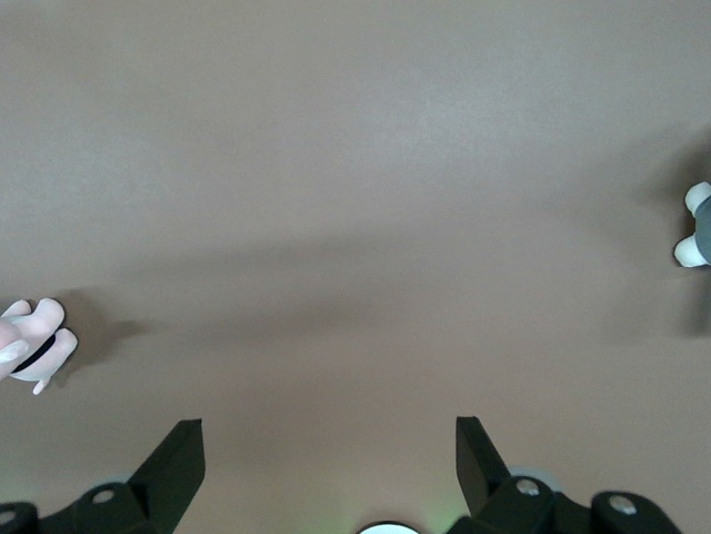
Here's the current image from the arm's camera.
Depth estimate for the surface at 471,208, please. (Unit: cm)
Approx. 59.2 cm
The surface at 450,75 is how far from the surface at 390,155, in cm?
Approx. 12.7 cm
The surface at 398,269 to the surface at 388,429, how far, in cm?
Approx. 25.7 cm
Report the depth value at the surface at 390,155. (Unit: cm)
Approx. 58.4 cm
Is the gap between the camera and the surface at 388,429 smaller than 100 cm? Return a boolean.
True
please estimate depth for the surface at 398,269
(Unit: cm)
Approx. 61.6 cm
